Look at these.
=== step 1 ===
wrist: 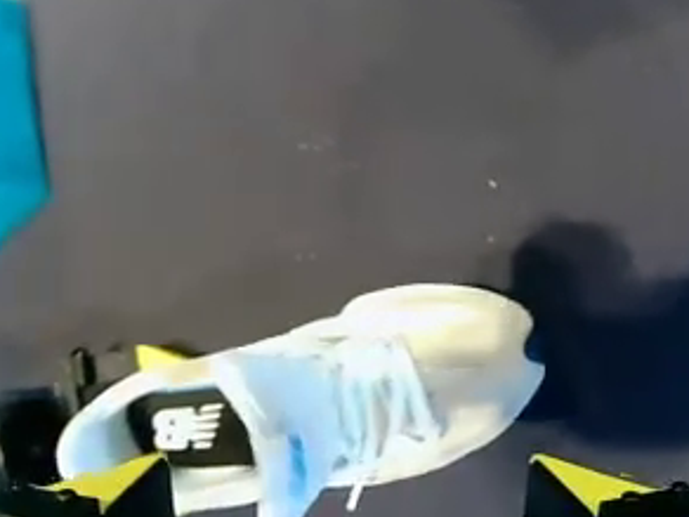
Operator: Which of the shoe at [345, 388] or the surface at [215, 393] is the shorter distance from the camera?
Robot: shoe at [345, 388]
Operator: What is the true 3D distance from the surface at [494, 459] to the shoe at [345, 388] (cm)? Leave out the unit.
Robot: 12.7
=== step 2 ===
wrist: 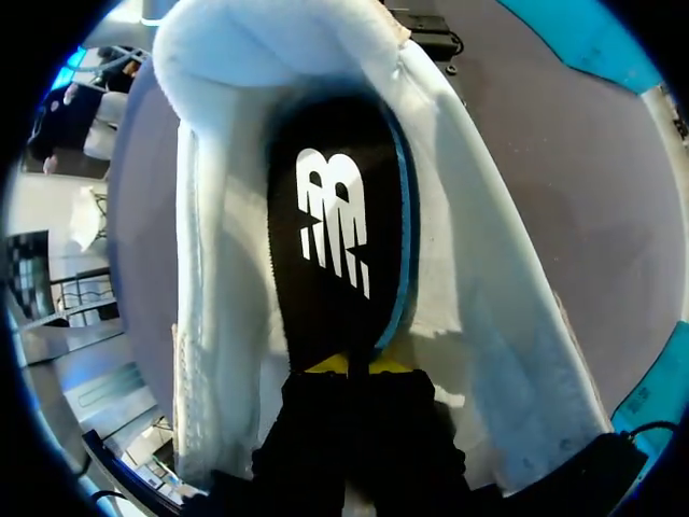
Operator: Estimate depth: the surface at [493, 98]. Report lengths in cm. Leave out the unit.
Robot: 10.2
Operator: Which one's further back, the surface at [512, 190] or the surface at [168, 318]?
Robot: surface at [168, 318]
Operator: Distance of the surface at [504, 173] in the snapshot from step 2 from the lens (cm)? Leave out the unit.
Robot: 10.8
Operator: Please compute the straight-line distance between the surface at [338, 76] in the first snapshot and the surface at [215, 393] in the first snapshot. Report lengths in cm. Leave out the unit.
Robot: 22.4
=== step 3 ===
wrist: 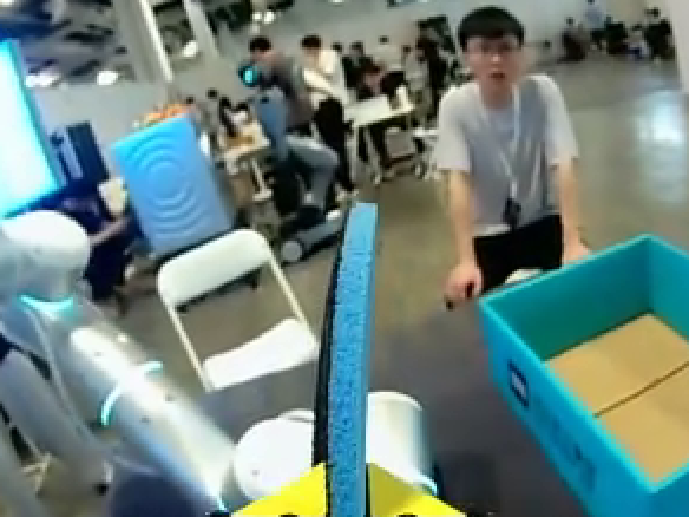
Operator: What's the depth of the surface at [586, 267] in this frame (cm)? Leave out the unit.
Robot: 63.8
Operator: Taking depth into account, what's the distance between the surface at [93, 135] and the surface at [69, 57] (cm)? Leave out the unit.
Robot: 233.0
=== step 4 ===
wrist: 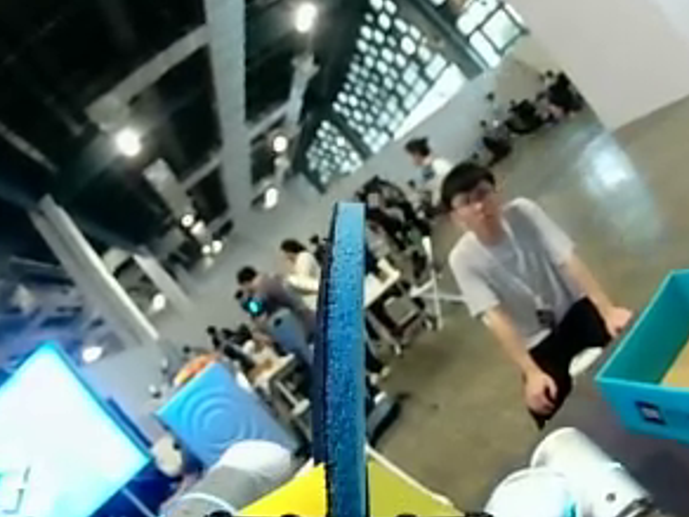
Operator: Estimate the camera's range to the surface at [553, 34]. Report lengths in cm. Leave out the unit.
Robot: 531.7
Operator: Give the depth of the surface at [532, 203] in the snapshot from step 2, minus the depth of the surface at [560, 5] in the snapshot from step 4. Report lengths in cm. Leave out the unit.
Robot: -483.5
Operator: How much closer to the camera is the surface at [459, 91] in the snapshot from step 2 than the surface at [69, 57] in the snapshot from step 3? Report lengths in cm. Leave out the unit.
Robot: 580.1
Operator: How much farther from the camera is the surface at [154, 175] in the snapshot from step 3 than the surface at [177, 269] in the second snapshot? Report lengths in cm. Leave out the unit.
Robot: 287.3
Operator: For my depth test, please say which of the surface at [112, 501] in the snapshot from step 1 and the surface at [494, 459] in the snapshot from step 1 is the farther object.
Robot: surface at [494, 459] in the snapshot from step 1
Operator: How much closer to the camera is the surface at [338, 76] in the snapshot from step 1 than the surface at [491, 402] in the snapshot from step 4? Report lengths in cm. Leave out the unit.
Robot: 250.4
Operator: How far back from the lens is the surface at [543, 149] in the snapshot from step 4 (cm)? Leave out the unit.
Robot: 655.5
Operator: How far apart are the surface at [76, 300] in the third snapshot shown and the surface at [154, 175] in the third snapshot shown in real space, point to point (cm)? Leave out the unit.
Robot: 269.0
